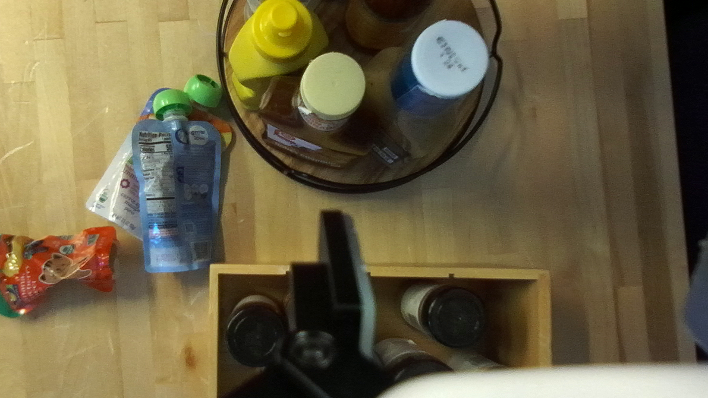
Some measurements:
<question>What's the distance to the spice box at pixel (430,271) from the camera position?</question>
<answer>Approximately 48.0 cm</answer>
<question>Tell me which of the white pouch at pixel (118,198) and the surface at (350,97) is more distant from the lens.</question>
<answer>The white pouch at pixel (118,198)</answer>
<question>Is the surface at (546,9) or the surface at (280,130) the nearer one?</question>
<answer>The surface at (280,130)</answer>
